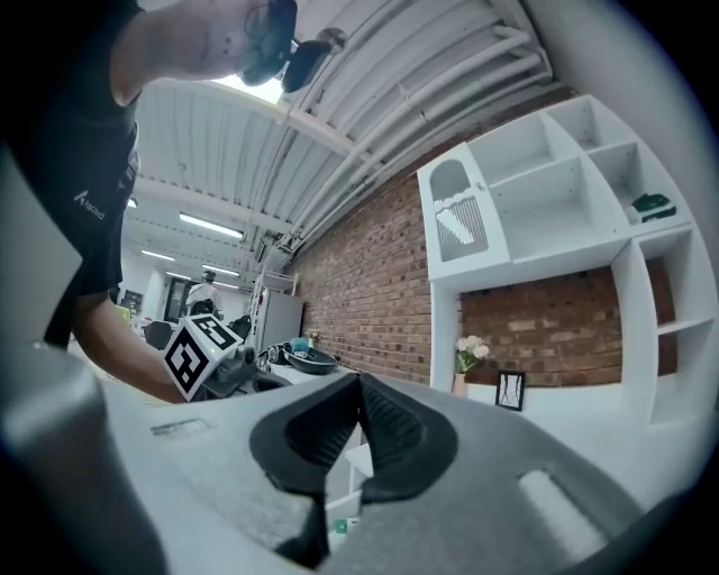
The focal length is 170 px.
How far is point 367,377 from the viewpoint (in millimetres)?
101

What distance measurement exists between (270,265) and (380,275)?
3.98m

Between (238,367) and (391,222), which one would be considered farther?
(391,222)

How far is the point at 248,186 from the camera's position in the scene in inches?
86.61

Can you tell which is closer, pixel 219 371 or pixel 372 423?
pixel 372 423

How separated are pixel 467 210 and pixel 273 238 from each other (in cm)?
387.8

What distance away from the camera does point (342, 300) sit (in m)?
1.81

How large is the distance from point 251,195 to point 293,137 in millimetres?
1410

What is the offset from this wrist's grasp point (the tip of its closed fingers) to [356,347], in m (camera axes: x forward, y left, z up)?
(1.345, 0.022, -0.499)

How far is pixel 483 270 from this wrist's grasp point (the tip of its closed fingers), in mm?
609

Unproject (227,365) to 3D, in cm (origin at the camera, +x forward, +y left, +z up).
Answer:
(15.8, 15.5, -9.4)

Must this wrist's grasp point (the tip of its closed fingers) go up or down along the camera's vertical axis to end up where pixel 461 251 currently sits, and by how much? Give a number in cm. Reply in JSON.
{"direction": "up", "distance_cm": 18.4}

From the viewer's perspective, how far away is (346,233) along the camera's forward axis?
2092 millimetres

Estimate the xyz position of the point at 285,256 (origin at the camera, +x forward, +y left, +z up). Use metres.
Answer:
(3.753, 1.731, 0.676)

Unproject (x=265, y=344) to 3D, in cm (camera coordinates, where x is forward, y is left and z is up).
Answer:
(205.4, 127.3, -79.6)

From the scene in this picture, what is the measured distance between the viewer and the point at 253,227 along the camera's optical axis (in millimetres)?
3273

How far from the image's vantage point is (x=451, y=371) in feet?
2.17

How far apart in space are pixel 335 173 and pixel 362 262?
989 mm

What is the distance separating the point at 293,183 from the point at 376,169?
1.34m

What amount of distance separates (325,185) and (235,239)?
3.42 meters

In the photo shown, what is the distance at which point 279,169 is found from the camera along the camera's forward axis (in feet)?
6.35

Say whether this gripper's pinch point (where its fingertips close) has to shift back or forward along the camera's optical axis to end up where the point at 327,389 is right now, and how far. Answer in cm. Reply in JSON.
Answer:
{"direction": "back", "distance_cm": 1.9}

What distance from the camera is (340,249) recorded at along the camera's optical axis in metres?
2.09

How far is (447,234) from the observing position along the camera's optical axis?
642 mm

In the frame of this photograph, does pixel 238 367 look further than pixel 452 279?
No

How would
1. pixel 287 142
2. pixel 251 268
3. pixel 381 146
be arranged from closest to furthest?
pixel 381 146 → pixel 287 142 → pixel 251 268

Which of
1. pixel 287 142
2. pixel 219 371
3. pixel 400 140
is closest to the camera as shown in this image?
pixel 219 371
